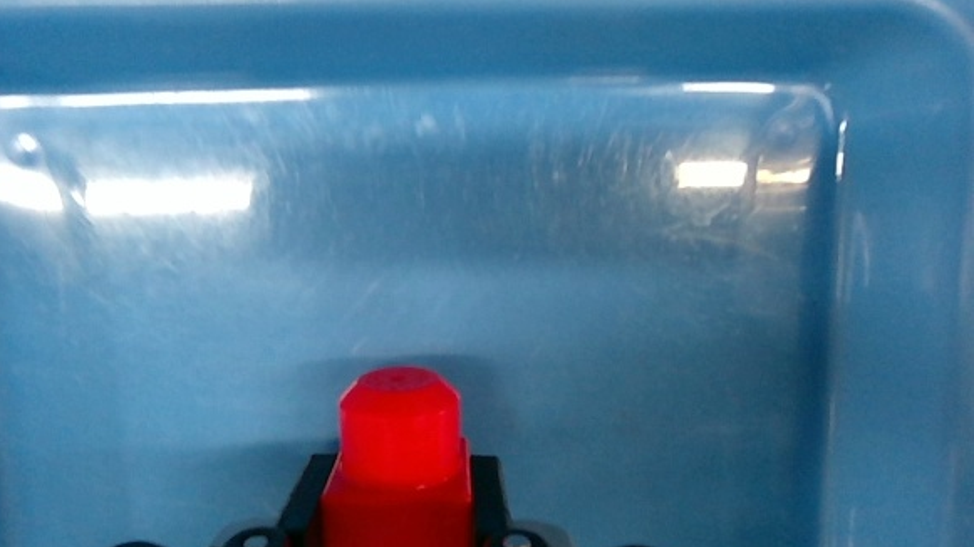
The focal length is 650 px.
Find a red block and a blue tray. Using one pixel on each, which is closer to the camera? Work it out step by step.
Red block: pixel (399, 443), depth ~ 13.3 cm
Blue tray: pixel (404, 116), depth ~ 15.7 cm
Compare the depths: 13.3 < 15.7
Closer to the camera: red block
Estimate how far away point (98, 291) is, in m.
0.157
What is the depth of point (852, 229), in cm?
16.5
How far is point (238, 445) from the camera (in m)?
0.165
